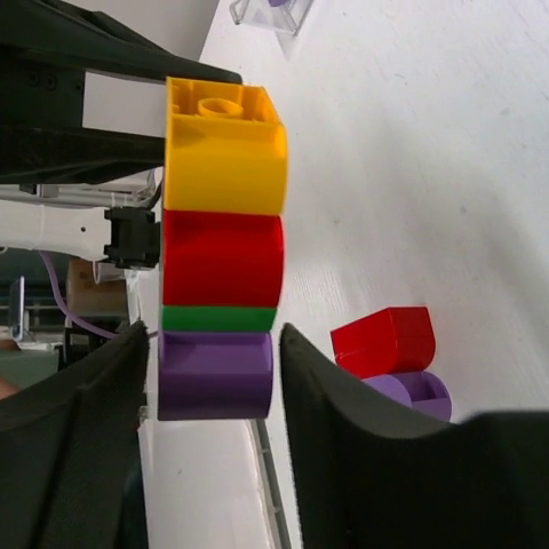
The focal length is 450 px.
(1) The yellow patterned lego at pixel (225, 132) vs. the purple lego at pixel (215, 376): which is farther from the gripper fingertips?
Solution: The yellow patterned lego
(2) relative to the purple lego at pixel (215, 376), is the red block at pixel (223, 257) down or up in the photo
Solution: Up
